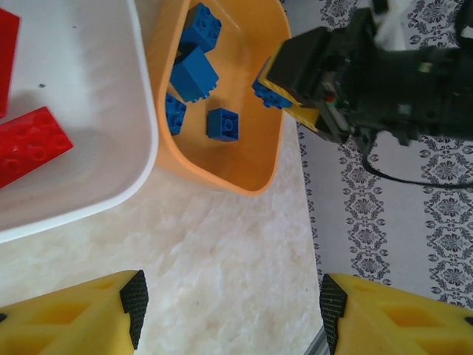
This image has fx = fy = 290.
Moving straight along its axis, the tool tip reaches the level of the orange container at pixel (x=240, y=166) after 0.250 meters.
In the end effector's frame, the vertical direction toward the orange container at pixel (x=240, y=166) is down.
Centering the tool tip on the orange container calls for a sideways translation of 0.008 meters right.
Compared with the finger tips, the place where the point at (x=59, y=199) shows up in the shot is higher.
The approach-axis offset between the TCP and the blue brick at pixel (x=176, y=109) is 0.206 meters.
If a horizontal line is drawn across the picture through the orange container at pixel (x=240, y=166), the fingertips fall below it.
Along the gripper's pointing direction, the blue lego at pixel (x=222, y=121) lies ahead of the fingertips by 0.253 meters.
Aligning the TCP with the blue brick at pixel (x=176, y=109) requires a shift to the left.
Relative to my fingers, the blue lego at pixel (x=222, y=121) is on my left.
